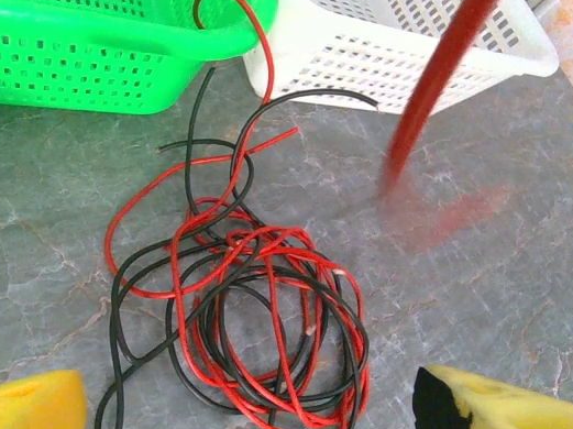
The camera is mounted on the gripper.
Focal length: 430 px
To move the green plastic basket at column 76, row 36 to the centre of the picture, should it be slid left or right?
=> Right
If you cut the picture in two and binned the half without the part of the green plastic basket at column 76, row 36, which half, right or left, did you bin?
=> Right
